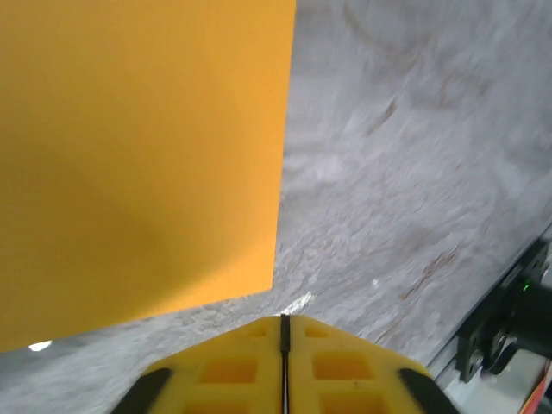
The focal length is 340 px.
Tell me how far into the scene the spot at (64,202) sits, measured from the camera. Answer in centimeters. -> 8.1 cm.
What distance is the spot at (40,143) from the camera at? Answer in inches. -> 3.0 in.
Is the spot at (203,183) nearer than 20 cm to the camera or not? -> Yes.
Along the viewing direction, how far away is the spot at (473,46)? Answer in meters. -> 0.188 m.
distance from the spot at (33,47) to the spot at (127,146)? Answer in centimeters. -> 2.7 cm.
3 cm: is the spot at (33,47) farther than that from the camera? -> Yes.
